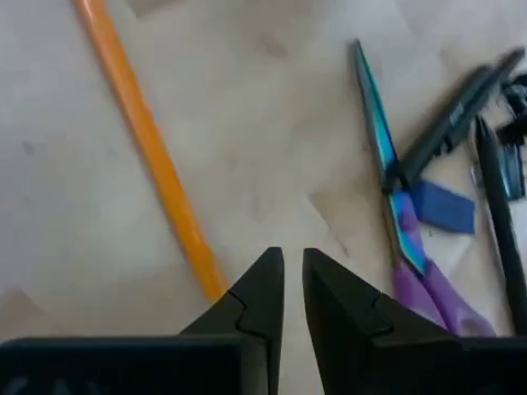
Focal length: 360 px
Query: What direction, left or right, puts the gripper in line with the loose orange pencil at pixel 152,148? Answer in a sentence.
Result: To reach the loose orange pencil at pixel 152,148, the hand has to go left.
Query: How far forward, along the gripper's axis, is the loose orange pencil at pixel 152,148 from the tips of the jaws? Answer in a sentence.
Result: The gripper's remaining advance to be level with the loose orange pencil at pixel 152,148 is 2 cm.
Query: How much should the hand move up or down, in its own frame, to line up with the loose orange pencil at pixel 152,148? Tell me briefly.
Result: It's 3 cm up.
